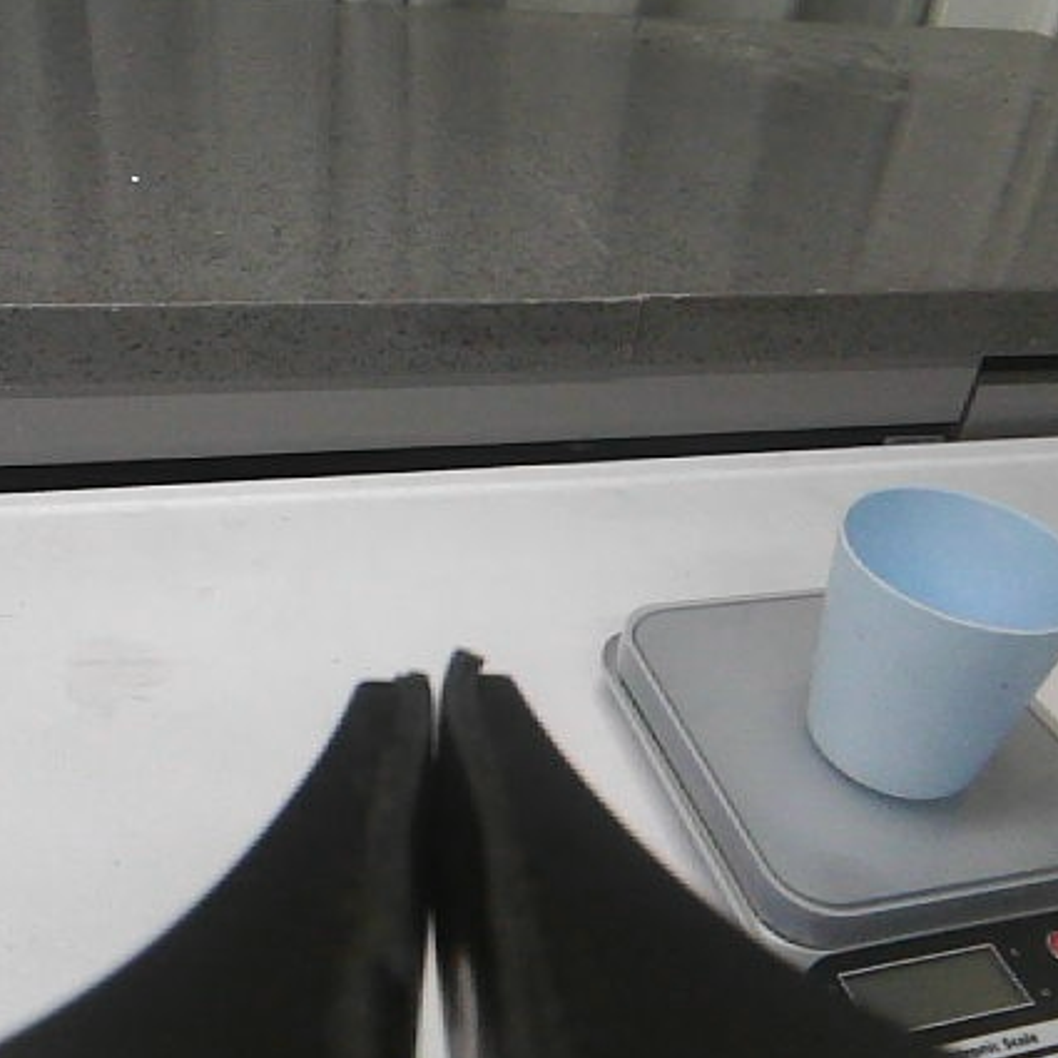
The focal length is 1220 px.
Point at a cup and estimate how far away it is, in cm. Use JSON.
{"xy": [942, 643], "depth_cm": 36.0}
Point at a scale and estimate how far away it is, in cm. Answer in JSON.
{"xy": [748, 740], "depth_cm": 42.6}
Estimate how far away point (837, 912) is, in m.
0.369
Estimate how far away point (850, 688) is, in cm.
39.4
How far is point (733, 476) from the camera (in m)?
0.641
